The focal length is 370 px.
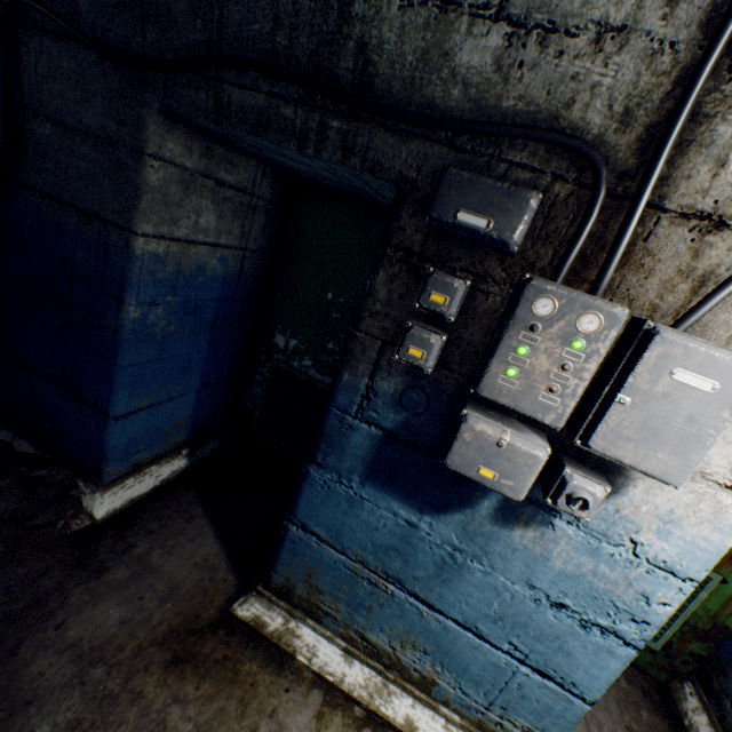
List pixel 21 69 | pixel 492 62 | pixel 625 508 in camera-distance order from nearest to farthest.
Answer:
1. pixel 492 62
2. pixel 625 508
3. pixel 21 69

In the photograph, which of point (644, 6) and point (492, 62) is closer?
point (644, 6)

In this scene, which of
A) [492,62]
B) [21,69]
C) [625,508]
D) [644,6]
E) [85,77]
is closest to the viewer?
[644,6]

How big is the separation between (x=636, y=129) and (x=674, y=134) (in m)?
0.11

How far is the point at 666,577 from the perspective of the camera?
1222 mm

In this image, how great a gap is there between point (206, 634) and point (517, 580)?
1447 mm

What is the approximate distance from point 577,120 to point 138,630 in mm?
2556

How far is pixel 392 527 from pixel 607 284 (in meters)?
1.19

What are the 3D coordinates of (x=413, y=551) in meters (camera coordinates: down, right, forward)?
(0.77, 0.20, 1.52)

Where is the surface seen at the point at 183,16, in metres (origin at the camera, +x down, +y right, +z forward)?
(-1.27, -0.66, 1.33)

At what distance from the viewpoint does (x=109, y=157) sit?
1.62 m

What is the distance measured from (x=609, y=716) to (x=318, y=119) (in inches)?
129

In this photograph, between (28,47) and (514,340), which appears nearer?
(514,340)

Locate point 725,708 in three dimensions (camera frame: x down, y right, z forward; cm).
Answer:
(189, 198, 202)

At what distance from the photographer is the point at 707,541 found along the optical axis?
3.81 feet

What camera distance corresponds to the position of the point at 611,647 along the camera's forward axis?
1.33 metres

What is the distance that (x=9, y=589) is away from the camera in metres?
1.63

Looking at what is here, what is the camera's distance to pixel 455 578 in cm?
148

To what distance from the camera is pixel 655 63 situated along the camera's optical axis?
0.91m

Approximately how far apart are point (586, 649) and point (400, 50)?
2.15m

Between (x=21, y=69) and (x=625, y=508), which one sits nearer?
(x=625, y=508)

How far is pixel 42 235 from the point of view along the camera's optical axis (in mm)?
1857

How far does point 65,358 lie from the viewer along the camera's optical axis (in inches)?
78.5
